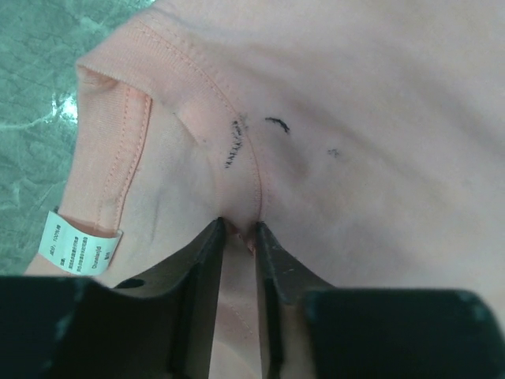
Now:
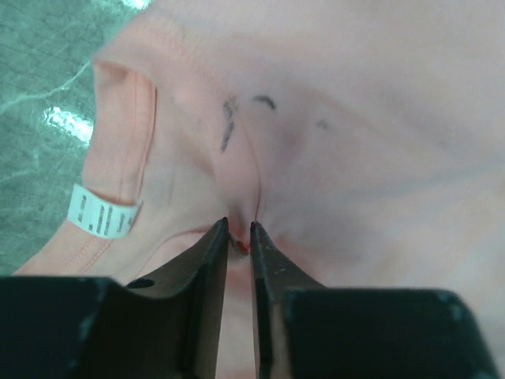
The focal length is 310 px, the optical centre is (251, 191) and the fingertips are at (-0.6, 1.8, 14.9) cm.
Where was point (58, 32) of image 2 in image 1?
[42, 57]
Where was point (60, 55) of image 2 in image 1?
[44, 83]
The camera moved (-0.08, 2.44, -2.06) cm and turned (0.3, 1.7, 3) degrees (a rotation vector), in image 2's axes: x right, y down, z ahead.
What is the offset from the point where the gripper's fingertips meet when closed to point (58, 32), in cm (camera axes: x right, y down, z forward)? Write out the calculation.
In image 1: (42, 57)
Lens distortion: small
Corrected for the turn = (42, 57) rotated by (-0.3, -1.7, -3) degrees = (22, 68)
Disparity in x = 22 - 58 = -36 px
Pixels from centre = 22 - 251 = -229 px
Depth = (focal length * move right - pixels from centre * move ahead) / disparity = (310 * (-0.08) - (-229) * (-2.06)) / (-36) = (-24.8 - 471.74) / (-36) = -496.54 / (-36) = 13.8 cm
Right of the camera: about -8.7 cm
Down from the camera: about -7.2 cm
From the fingertips = (right, down, depth) - fingertips = (-8.7, -7.2, 13.8) - (-0.6, 1.8, 14.9) = (-8.1, -9.0, -1.1) cm
Would closing now pinch that exact spot? no
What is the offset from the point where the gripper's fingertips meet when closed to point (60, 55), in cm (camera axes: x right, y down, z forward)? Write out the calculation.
In image 1: (44, 83)
Lens distortion: small
Corrected for the turn = (44, 83) rotated by (-0.3, -1.7, -3) degrees = (25, 94)
Disparity in y = 94 - 55 = 39 px
Pixels from centre = 94 - 191 = -97 px
Depth = (focal length * move down - pixels from centre * move ahead) / disparity = (310 * 2.44 - (-97) * (-2.06)) / 39 = (756.4 - 199.82) / 39 = 556.58 / 39 = 14.3 cm
Right of the camera: about -8.9 cm
Down from the camera: about -6.4 cm
From the fingertips = (right, down, depth) - fingertips = (-8.9, -6.4, 14.3) - (-0.6, 1.8, 14.9) = (-8.3, -8.2, -0.6) cm
Would closing now pinch that exact spot? no
